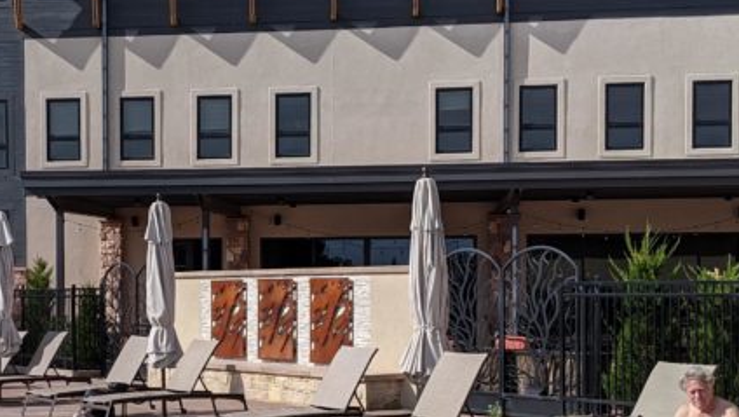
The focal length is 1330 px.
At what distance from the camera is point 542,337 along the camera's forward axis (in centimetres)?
1615

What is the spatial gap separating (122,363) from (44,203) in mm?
14459

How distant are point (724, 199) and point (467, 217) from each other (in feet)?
17.7

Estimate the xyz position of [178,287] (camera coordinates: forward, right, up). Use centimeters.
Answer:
(2100, -304, -124)

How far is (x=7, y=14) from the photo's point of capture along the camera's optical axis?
1231 inches

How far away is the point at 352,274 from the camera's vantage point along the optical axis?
1739cm

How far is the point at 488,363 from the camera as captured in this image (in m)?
17.0

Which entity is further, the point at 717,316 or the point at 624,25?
the point at 624,25

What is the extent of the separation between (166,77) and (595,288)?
1673cm

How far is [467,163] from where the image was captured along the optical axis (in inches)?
1123

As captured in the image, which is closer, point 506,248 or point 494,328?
point 494,328

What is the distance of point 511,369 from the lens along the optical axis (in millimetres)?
16831

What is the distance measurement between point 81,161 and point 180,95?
267 cm

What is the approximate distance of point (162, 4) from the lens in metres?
30.0

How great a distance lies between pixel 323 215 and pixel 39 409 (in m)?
13.6

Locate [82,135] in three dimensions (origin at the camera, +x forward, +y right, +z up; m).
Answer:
(29.45, -6.41, 1.66)

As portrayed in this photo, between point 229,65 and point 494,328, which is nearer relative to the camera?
point 494,328

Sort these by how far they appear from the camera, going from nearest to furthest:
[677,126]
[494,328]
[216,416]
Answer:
1. [216,416]
2. [494,328]
3. [677,126]

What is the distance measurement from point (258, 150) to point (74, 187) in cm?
424

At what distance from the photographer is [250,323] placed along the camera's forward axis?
19.1m

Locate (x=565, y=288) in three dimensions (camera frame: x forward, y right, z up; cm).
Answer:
(1520, 218, -91)

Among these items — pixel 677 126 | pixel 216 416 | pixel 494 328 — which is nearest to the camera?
pixel 216 416

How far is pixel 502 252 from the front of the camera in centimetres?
2901
